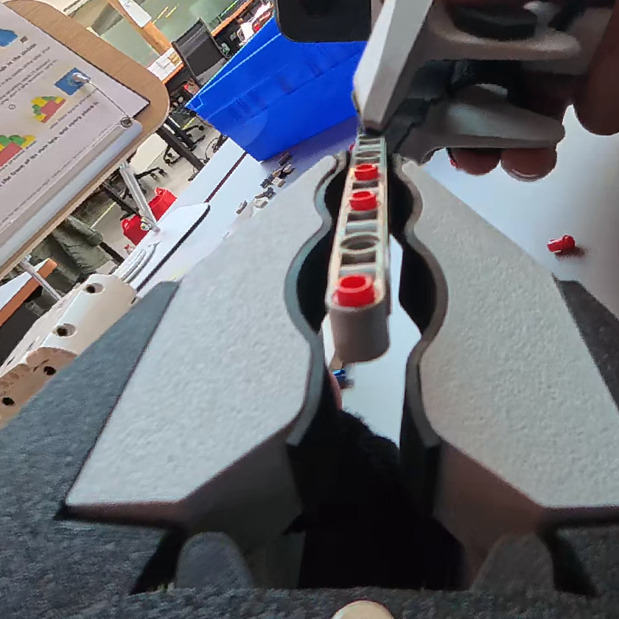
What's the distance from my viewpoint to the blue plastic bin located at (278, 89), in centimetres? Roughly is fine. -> 56 centimetres
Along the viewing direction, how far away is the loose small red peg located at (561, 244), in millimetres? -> 221 millimetres
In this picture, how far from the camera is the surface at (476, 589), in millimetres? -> 60 millimetres
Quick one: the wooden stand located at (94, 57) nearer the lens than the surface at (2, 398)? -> nope
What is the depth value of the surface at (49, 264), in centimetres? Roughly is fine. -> 191 centimetres
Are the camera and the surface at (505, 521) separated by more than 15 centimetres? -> nope
